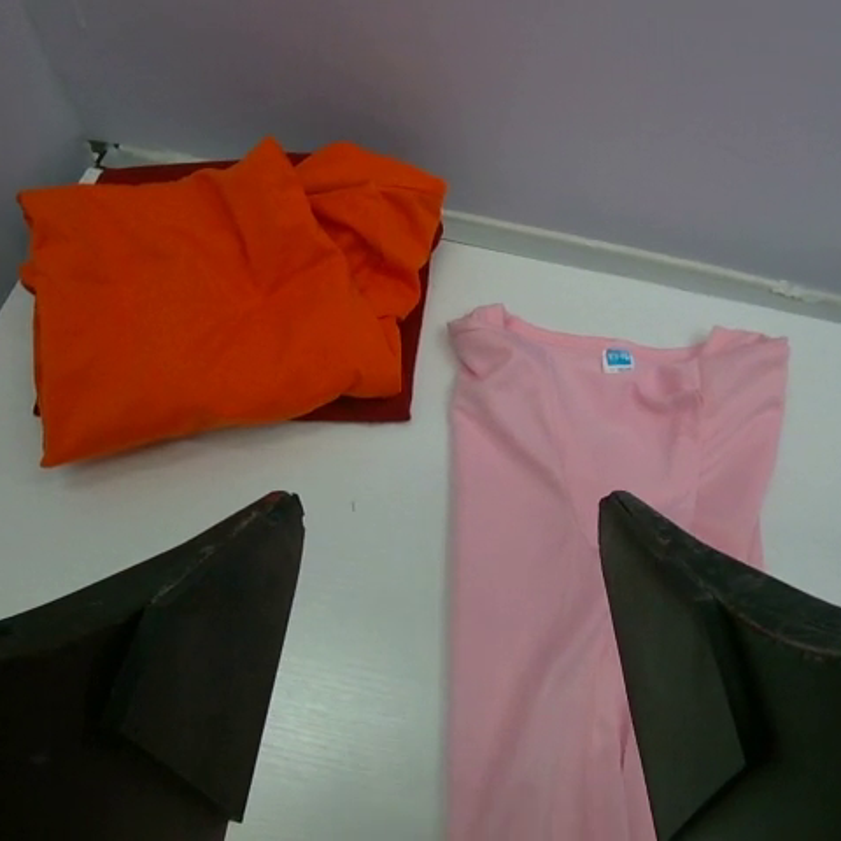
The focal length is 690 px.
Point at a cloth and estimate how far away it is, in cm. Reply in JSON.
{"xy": [200, 307], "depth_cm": 43.9}
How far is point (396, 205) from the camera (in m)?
0.488
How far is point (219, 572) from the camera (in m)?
0.107
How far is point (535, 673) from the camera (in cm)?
41.0
